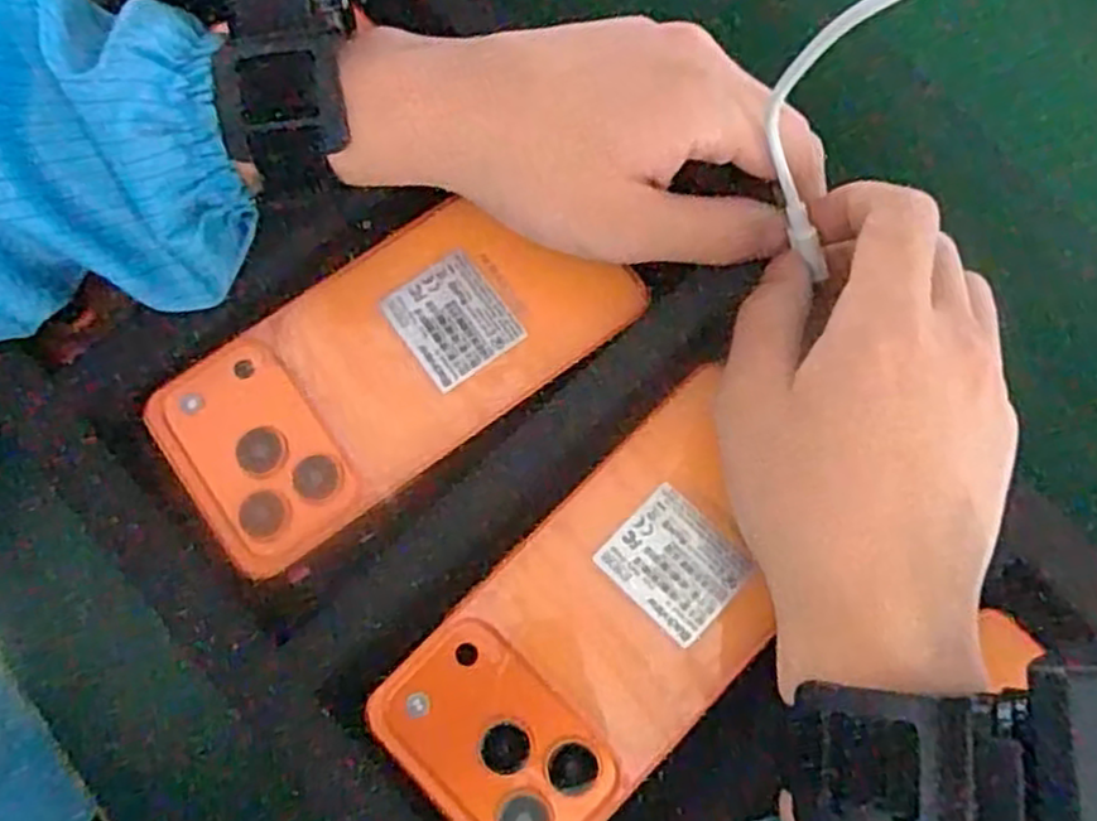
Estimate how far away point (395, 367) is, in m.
0.305
